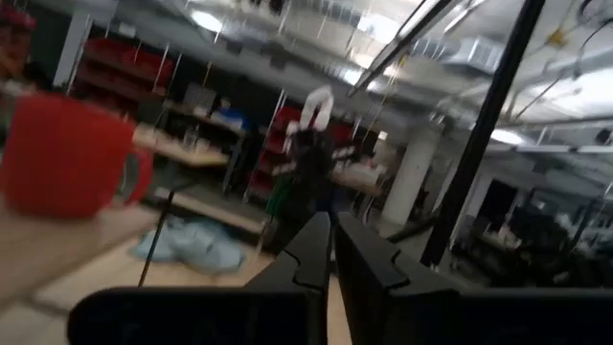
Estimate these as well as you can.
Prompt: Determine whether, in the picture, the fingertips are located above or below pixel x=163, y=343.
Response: above

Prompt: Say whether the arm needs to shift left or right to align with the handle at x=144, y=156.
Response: left

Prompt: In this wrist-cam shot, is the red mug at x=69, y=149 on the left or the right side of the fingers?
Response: left

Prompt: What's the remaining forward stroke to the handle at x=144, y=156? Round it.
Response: 6 inches

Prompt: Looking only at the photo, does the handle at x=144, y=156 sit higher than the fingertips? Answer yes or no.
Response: yes

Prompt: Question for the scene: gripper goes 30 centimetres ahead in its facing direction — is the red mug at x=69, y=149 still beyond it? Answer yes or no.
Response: no

